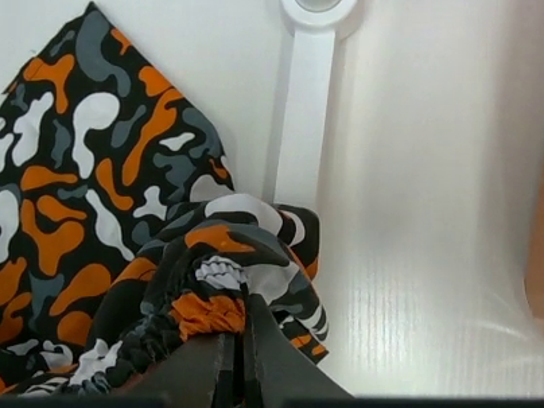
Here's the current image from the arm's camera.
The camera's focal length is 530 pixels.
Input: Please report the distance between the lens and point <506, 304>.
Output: 0.357 m
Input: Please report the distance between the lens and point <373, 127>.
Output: 0.384 m
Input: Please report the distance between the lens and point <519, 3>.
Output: 0.385 m
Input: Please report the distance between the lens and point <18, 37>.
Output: 0.428 m
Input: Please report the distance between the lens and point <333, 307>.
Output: 0.369 m
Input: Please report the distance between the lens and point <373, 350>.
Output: 0.362 m
